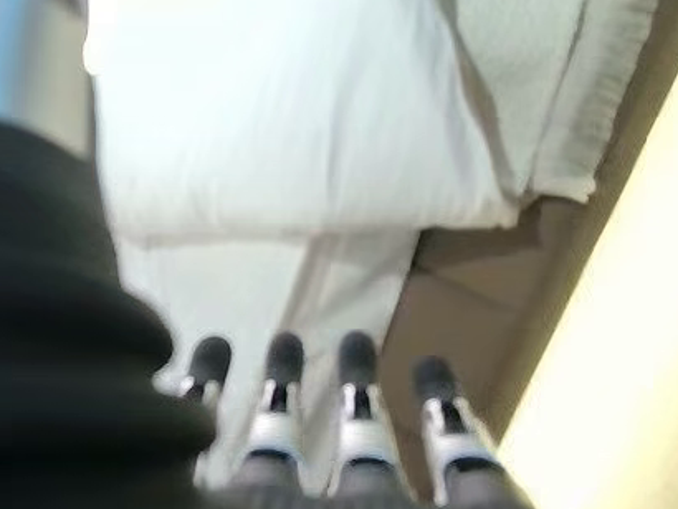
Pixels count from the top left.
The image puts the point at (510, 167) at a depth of 554 millimeters.
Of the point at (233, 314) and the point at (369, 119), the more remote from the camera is the point at (233, 314).
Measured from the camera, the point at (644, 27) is 562 millimeters away.
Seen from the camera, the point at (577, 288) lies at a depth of 628 millimeters.
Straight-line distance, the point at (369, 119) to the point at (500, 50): 141 millimeters.
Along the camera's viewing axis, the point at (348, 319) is 688 millimeters out.
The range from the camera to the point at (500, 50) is 540 millimeters.
